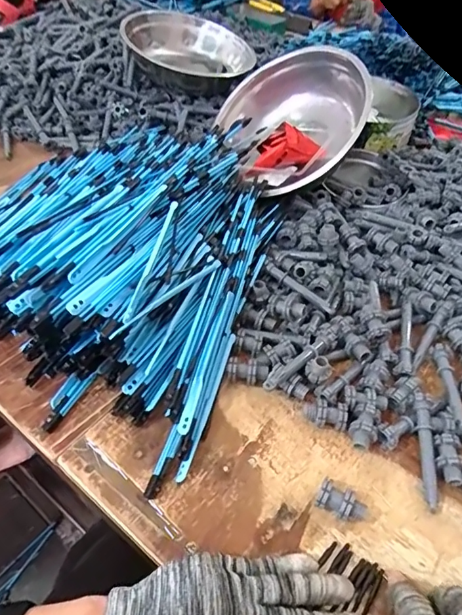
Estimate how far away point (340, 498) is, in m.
0.33
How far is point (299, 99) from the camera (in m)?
0.56
